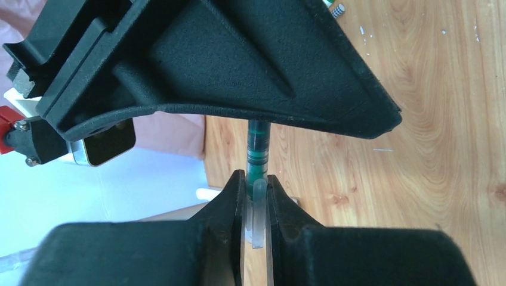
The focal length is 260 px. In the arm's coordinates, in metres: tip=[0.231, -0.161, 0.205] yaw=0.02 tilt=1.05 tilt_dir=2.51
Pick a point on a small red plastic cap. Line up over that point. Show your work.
Small red plastic cap: pixel (9, 116)
Where the gripper would land: (414, 131)
Gap right in the picture ≈ -0.074 m
Gap up in the picture ≈ 0.035 m
Picture right, in the arm's axes = (cos(yaw), sin(yaw)) = (cos(0.02), sin(0.02)) = (1.000, 0.020)
Picture up, in the arm's axes = (-sin(yaw), cos(yaw)) = (-0.020, 1.000)
Move = gap right × picture right + gap up × picture up = -0.074 × (1.000, 0.020) + 0.035 × (-0.020, 1.000) = (-0.075, 0.034) m
Target = tip + move = (0.231, -0.161) + (-0.075, 0.034) = (0.156, -0.127) m
Distance to move = √((-0.075)² + 0.034²) = 0.082 m
Lined up already (within 0.02 m)? 0.082 ≥ 0.02, so no
